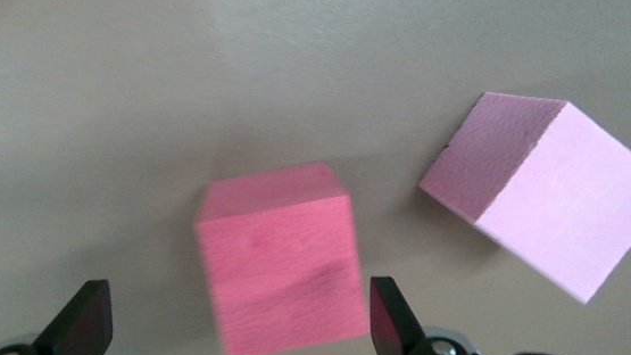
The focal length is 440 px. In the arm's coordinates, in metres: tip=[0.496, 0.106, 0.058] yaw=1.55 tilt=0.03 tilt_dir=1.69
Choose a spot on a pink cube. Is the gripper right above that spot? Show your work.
Pink cube: at (529, 170)
Going straight down, the gripper lands at: (241, 277)
Error right in the image ≈ 0.114 m
Error up in the image ≈ 0.040 m
Image right, in the arm's axes = (cos(yaw), sin(yaw)) = (cos(1.55), sin(1.55)) = (0.021, 1.000)
Image up, in the arm's axes = (-sin(yaw), cos(yaw)) = (-1.000, 0.021)
Move = error right × image right + error up × image up = 0.114 × (0.021, 1.000) + 0.040 × (-1.000, 0.021) = (-0.038, 0.115) m
Goal = tip + move = (0.496, 0.106) + (-0.038, 0.115) = (0.458, 0.221) m
Length of the move = √((-0.038)² + 0.115²) = 0.121 m
Lined up (within 0.02 m)? 0.121 ≥ 0.02, so no
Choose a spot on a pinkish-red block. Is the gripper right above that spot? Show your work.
Pinkish-red block: at (275, 232)
Going straight down, the gripper lands at: (241, 277)
Error right in the image ≈ 0.014 m
Error up in the image ≈ 0.018 m
Image right, in the arm's axes = (cos(yaw), sin(yaw)) = (cos(1.55), sin(1.55)) = (0.021, 1.000)
Image up, in the arm's axes = (-sin(yaw), cos(yaw)) = (-1.000, 0.021)
Move = error right × image right + error up × image up = 0.014 × (0.021, 1.000) + 0.018 × (-1.000, 0.021) = (-0.018, 0.014) m
Goal = tip + move = (0.496, 0.106) + (-0.018, 0.014) = (0.478, 0.120) m
Length of the move = √((-0.018)² + 0.014²) = 0.023 m
Lined up (within 0.02 m)? 0.023 ≥ 0.02, so no
